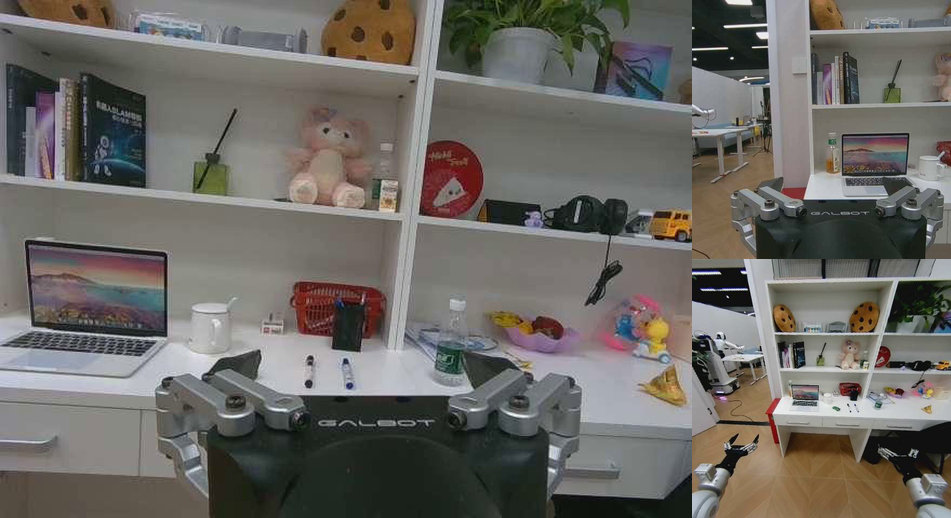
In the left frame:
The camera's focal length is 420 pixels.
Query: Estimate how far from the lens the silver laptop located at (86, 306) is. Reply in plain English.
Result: Around 93 centimetres.
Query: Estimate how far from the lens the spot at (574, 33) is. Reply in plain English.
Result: Around 104 centimetres.
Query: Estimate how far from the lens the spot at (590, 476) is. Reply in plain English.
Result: Around 78 centimetres.
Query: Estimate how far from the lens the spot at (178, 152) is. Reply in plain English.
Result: Around 121 centimetres.
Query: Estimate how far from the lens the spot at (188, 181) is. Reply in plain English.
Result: Around 122 centimetres.
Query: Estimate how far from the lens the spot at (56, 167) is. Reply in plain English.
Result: Around 102 centimetres.
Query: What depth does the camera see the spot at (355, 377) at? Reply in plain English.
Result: I'd say 88 centimetres.
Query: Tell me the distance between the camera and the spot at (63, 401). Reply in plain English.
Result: Roughly 70 centimetres from the viewpoint.
